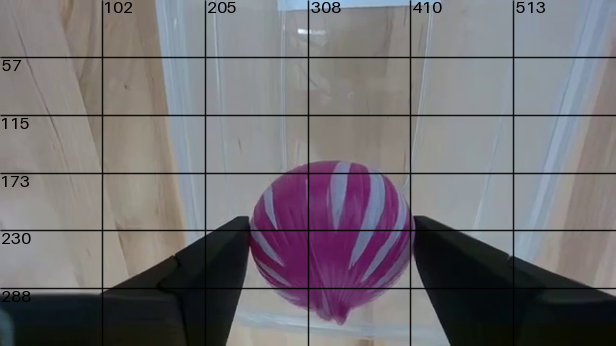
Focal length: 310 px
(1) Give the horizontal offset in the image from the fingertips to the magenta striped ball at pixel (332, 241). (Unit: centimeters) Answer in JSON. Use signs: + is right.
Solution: {"right_cm": -0.4}
